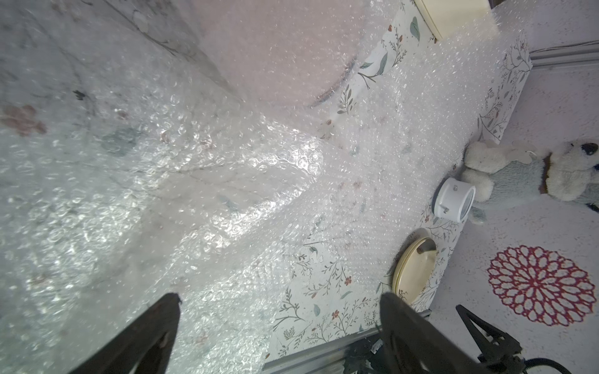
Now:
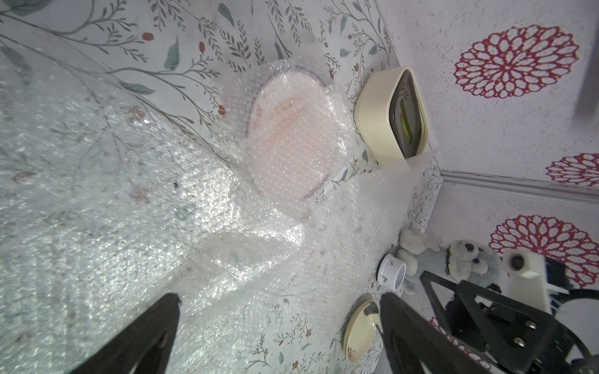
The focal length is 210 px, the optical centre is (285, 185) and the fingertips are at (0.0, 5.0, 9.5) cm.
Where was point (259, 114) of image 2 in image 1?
out of view
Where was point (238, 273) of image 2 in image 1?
[226, 223]
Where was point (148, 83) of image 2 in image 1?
out of view
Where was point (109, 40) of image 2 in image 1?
out of view
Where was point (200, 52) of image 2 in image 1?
out of view
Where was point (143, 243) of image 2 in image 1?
[57, 197]
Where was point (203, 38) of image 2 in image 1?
out of view
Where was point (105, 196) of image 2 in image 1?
out of view
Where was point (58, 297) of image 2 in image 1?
out of view
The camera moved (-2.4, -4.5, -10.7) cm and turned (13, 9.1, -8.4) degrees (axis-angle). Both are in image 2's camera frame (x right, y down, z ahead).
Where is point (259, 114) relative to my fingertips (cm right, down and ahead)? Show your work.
Same point in image 1: out of view, so can't triangulate
Depth ≈ 27.1 cm
Right of the camera ≈ -3.3 cm
Down from the camera ≈ -8.6 cm
From the fingertips = (right, down, depth) − fingertips = (-3.3, -8.6, 27.1) − (0.0, 5.0, 9.5) = (-3.3, -13.6, 17.6) cm
Between the fingers? no
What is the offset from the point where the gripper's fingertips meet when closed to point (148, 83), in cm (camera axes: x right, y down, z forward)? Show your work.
Same point in image 1: out of view, so can't triangulate
Depth ≈ 20.1 cm
Right of the camera ≈ -13.0 cm
Down from the camera ≈ -9.2 cm
From the fingertips = (right, down, depth) − fingertips = (-13.0, -9.2, 20.1) − (0.0, 5.0, 9.5) = (-13.0, -14.2, 10.6) cm
Between the fingers? no
